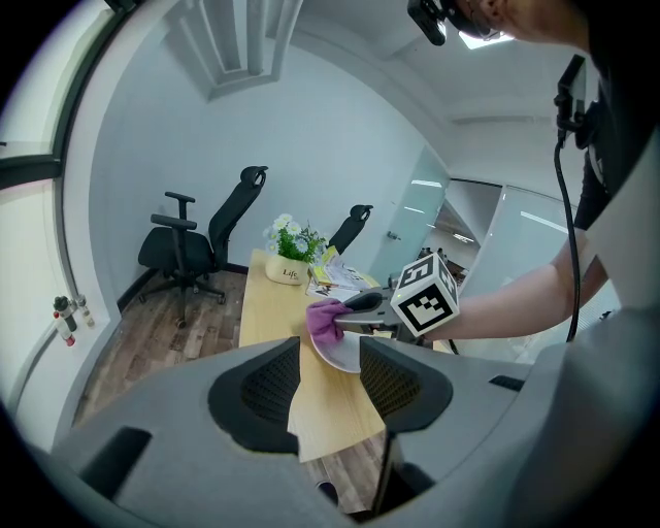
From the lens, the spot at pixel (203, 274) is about 1266 millimeters away.
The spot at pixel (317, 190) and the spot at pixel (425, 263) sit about 1550 millimeters from each other.
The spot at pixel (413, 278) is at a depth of 191 millimeters.
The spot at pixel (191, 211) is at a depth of 1167 millimeters.
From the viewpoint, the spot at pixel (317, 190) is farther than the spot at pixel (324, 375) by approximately 1301 millimeters.
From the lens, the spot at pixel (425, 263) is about 199 millimeters away.
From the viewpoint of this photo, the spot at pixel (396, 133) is 1530 millimeters away.
